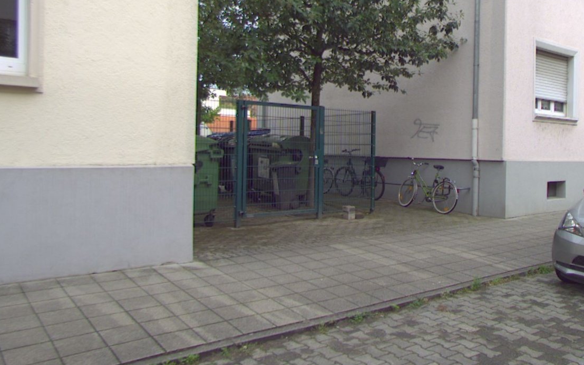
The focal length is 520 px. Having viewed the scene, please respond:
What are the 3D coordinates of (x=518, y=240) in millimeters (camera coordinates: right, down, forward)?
(3481, 855, 7717)

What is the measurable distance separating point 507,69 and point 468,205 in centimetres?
279

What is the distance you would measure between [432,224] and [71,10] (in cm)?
618

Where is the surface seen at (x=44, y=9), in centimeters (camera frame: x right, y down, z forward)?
(-233, -159, 521)

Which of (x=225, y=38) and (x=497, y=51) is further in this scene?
(x=497, y=51)

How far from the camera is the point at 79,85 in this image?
17.9ft

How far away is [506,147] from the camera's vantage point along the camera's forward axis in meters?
9.84

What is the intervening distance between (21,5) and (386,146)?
8753 mm

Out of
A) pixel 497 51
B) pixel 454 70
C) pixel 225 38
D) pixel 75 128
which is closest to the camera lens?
pixel 75 128

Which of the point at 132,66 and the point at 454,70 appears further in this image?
the point at 454,70

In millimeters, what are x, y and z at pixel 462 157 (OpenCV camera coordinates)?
(3599, -495, 10650)

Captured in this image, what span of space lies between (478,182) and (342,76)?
143 inches

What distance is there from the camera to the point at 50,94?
5327 millimetres

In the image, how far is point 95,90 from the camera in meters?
5.54

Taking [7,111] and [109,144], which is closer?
[7,111]

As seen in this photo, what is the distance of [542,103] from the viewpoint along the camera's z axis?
10885mm

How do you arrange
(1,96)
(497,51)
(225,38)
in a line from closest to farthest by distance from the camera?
1. (1,96)
2. (225,38)
3. (497,51)

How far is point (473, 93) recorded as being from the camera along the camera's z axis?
10276mm

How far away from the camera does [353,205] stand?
11.1 meters

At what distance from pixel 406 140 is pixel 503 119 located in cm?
263

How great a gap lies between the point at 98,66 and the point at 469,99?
7467mm

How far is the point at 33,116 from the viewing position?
17.2 ft

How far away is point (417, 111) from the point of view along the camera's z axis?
458 inches
